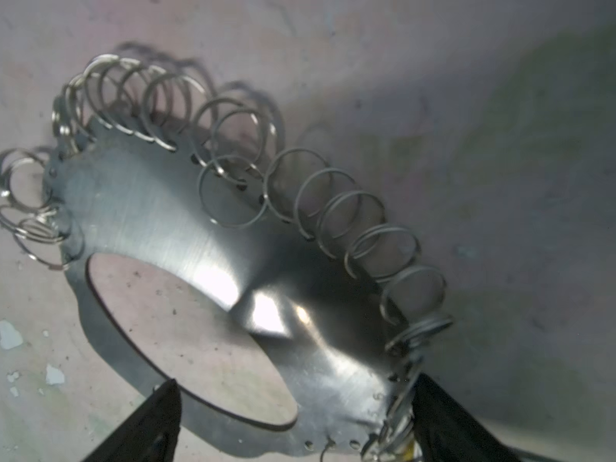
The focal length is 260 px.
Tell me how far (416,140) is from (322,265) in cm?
4.8

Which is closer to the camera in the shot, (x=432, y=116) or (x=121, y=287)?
(x=432, y=116)

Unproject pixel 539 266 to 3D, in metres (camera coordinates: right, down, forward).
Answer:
(0.070, 0.010, 0.083)

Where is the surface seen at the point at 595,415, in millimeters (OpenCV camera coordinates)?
(92, 56, 87)

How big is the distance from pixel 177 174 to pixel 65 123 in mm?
57

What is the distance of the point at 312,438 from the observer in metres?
0.106

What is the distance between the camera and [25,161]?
0.114 m

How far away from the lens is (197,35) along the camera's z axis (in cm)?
9.0

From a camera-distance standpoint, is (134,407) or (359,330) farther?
(134,407)

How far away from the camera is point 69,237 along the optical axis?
0.115 m

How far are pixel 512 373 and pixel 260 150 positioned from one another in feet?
0.364

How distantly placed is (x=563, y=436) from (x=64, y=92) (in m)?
0.220

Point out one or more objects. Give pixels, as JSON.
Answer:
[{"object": "keyring", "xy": [216, 221]}]

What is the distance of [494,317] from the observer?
0.088 meters

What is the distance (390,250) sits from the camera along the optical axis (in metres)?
0.090

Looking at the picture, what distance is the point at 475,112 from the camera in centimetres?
7.9

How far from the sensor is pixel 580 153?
0.251ft
